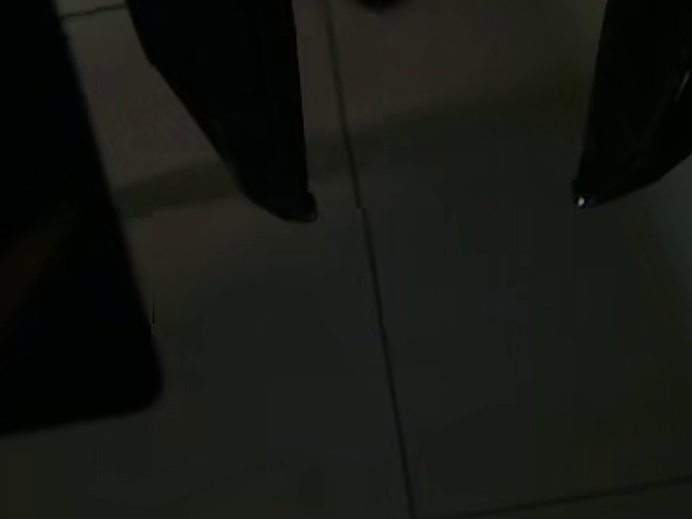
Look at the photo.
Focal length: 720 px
### How far does the camera sit from the surface at (110,67) (cm)?
68.6 centimetres

### What's the range from the camera to the surface at (527,467) (cm)?
82.7 centimetres

### What depth does the camera see the surface at (92,49) at (cm)?
68.2 centimetres

### What is the distance between the camera and the surface at (340,510) (cm)?
83.2 centimetres

### What's the camera's distance to the surface at (351,18) (cm)?
67.5 centimetres

### How far from the camera would you say the surface at (425,395) is (cm)?
80.7 centimetres

